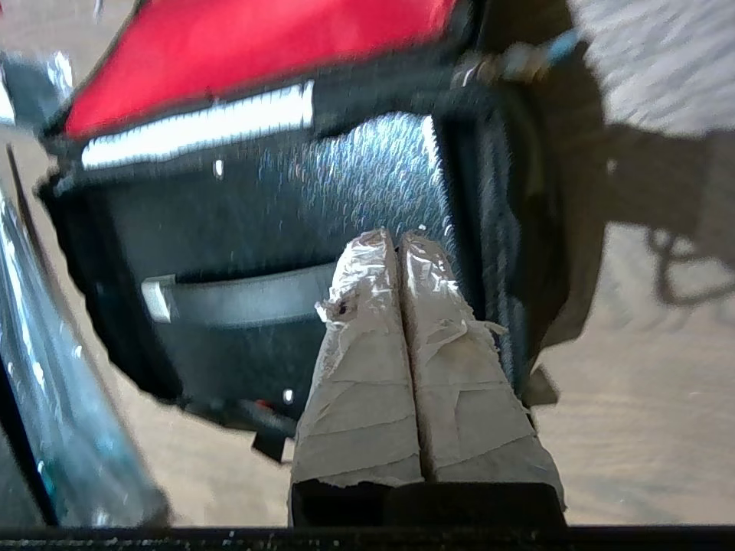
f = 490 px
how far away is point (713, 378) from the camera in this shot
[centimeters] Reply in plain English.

The range from the camera to point (713, 378) is 34.4 cm.

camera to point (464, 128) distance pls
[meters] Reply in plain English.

The camera sees point (464, 128) at a depth of 0.211 m.

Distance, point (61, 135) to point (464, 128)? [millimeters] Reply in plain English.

Point (61, 135) and point (464, 128) sit about 275 mm from each other.

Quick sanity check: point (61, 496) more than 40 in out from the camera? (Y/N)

N

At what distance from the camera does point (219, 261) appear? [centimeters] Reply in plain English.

Looking through the camera, point (219, 261) is about 30.4 cm away.

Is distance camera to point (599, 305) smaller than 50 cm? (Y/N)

Y

